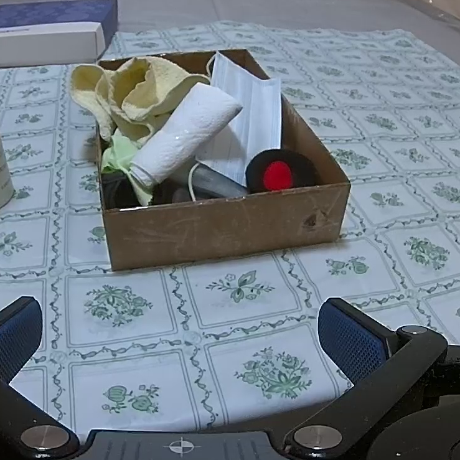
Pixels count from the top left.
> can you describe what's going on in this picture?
an open cardboard box full of odds and ends sits on a table with a white and green floral tablecloth. inside are a pale yellow cloth, a rolled white item, what looks like a white face mask, and something round and black with a red center. the dark jaws of a gripper show along the bottom edge.
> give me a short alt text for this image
open box of assorted items on a floral tablecloth
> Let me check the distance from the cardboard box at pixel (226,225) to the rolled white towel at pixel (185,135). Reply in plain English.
roughly 91 millimeters
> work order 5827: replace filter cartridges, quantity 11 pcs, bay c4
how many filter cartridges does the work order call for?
it calls for 11 pcs.
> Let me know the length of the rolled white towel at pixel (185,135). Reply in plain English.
117 millimeters.
